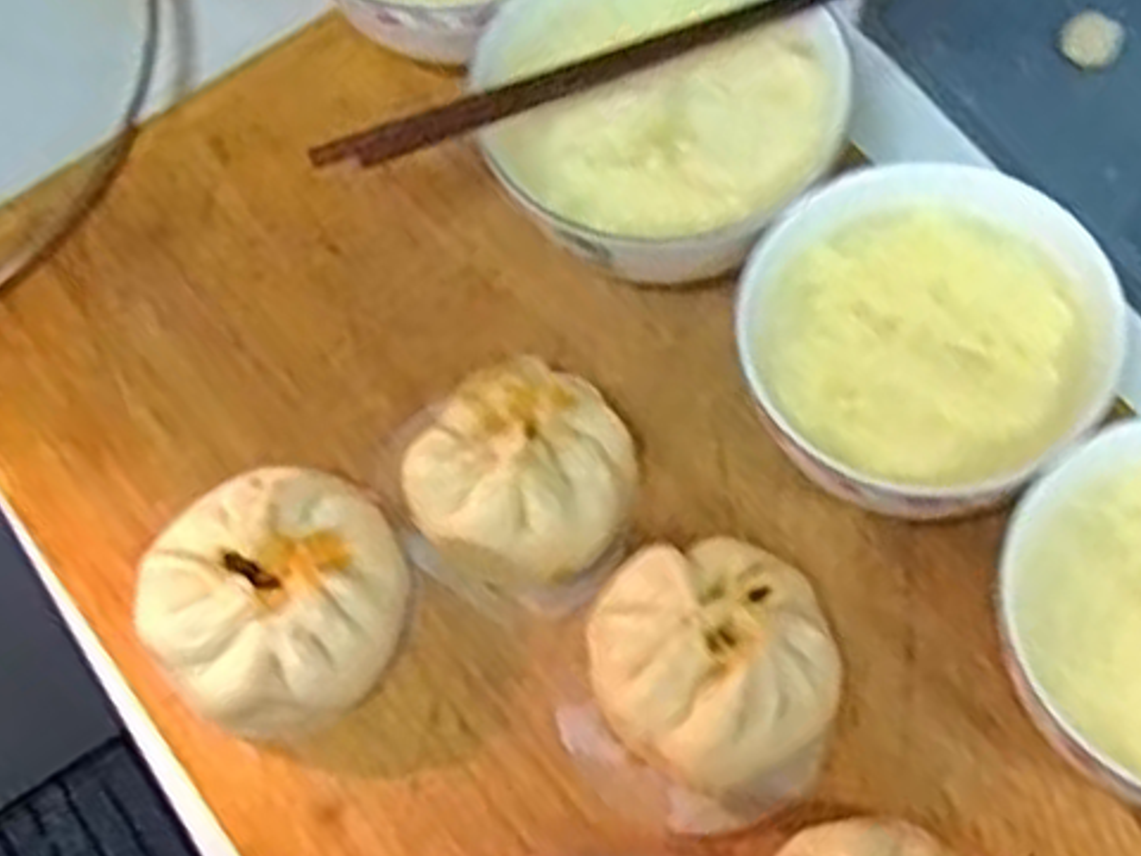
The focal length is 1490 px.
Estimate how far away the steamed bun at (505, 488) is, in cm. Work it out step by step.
Edge pixels: (397, 477), (641, 476)
True size ~ 8.6 cm
Size in the image = sqrt((641 - 397)**2 + (477 - 476)**2) = 244 px
Depth = focal length * true size / size in the image = 1490 * 8.6 / 244 = 52.5 cm
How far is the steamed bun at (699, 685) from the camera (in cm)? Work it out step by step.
Edge pixels: (717, 536), (718, 800)
True size ~ 8.8 cm
Size in the image = sqrt((718 - 717)**2 + (800 - 536)**2) = 264 px
Depth = focal length * true size / size in the image = 1490 * 8.8 / 264 = 49.7 cm
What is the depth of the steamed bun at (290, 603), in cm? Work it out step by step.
Edge pixels: (134, 603), (413, 603)
True size ~ 9.6 cm
Size in the image = 413 - 134 = 279 px
Depth = focal length * true size / size in the image = 1490 * 9.6 / 279 = 51.3 cm
